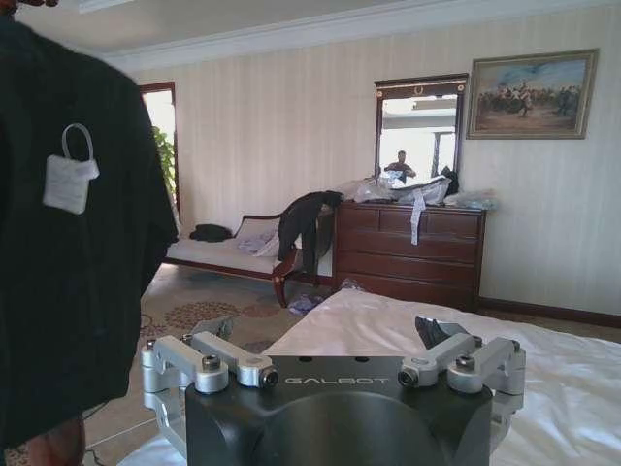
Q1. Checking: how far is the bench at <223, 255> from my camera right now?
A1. About 3.42 m.

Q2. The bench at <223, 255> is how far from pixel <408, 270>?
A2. Somewhere around 1.60 m.

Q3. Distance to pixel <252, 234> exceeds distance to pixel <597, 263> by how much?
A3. About 1.08 m.

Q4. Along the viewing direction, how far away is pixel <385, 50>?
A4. The camera is 3.24 m from pixel <385, 50>.

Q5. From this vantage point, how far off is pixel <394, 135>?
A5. It's roughly 3.27 m from the lens.

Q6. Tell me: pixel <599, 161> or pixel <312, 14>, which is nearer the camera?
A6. The nearer one is pixel <599, 161>.

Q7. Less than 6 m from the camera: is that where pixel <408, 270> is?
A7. Yep.

